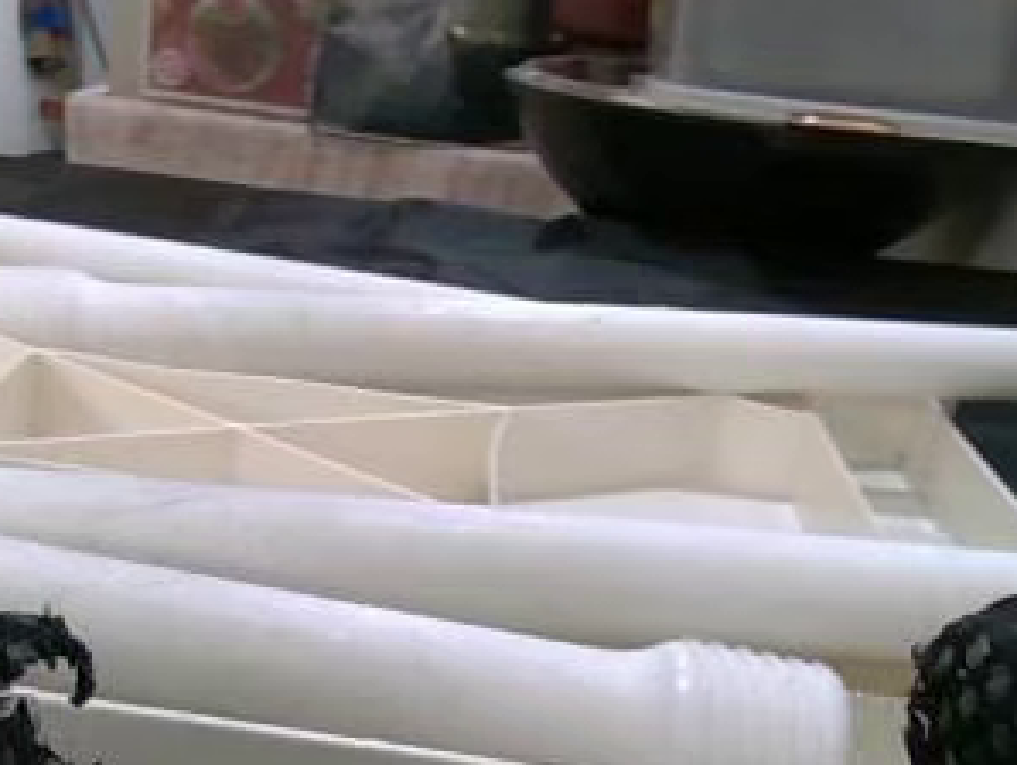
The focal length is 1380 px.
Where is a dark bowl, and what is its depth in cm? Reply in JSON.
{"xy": [581, 128], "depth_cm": 95.3}
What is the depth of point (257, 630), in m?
0.256
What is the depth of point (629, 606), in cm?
29.2
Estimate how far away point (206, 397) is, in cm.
46.6
